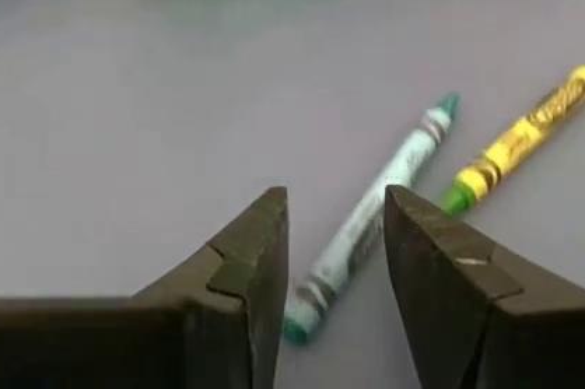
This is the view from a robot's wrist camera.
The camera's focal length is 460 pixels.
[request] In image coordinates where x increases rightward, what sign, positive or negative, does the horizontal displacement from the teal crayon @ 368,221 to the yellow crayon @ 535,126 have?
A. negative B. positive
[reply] B
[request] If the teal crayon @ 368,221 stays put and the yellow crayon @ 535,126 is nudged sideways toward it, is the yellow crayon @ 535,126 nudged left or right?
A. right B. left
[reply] B
